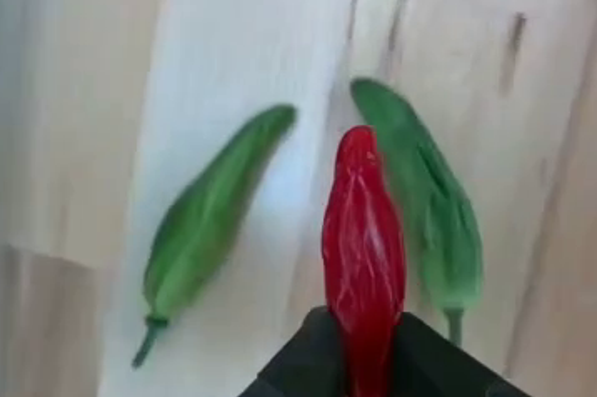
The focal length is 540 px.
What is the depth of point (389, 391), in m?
0.099
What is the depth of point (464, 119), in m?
0.121
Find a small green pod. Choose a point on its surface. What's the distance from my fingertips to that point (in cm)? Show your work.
Where the fingertips would meet: pixel (365, 339), depth ≈ 11.0 cm
Small green pod: pixel (197, 232), depth ≈ 12.4 cm
Forward = object depth - fingertip depth = 12.4 - 11.0 = 1.4 cm
Right of the fingertips ≈ -3.7 cm
Down from the fingertips ≈ -2.2 cm
Total distance = √(forward² + right² + down²) = √(1.4² + (-3.7)² + (-2.2)²) = 4.5 cm
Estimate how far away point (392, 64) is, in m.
0.121
